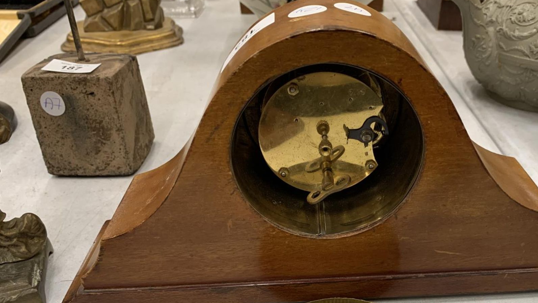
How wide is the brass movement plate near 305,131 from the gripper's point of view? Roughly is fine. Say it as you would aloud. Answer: seven centimetres
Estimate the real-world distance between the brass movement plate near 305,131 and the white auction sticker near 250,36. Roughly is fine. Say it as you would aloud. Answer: six centimetres
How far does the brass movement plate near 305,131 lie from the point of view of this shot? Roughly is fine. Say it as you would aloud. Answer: forty-six centimetres
